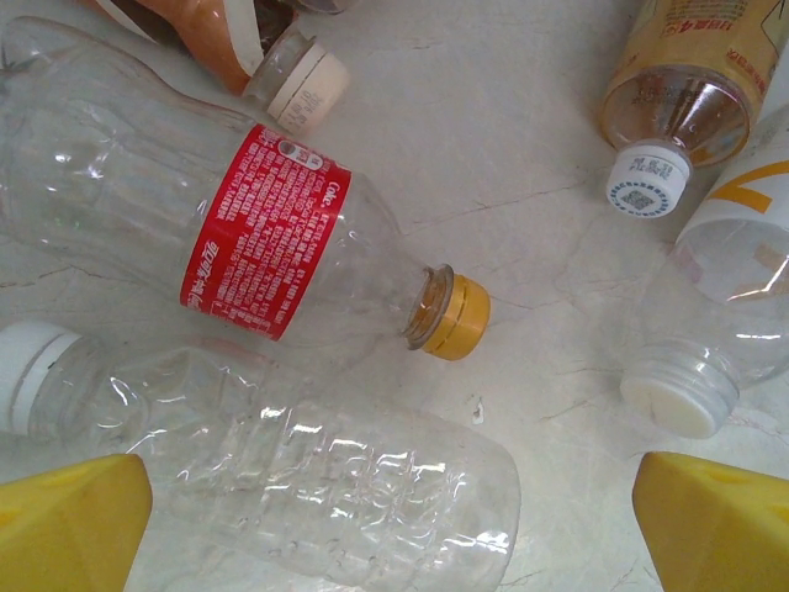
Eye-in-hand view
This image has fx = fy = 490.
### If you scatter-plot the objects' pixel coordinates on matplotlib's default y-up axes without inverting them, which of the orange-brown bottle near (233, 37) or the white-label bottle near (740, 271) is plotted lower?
the orange-brown bottle

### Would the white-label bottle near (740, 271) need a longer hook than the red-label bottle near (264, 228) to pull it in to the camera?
yes

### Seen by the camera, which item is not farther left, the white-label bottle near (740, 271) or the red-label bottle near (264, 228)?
the white-label bottle

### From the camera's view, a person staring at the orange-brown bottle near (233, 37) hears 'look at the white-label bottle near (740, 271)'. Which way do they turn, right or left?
right

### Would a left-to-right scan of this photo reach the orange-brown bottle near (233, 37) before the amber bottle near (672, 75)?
yes

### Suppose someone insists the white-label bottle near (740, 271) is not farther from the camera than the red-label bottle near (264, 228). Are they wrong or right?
wrong

